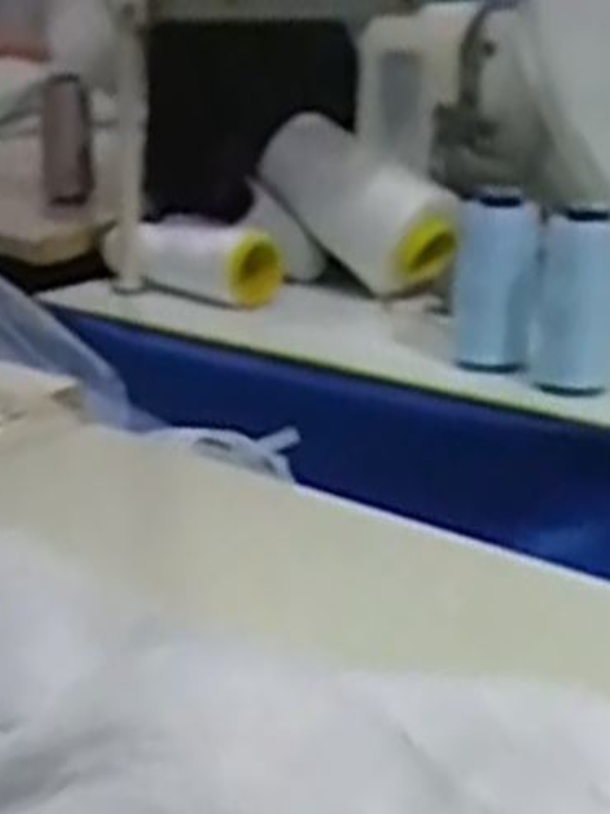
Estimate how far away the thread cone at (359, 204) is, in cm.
109.6
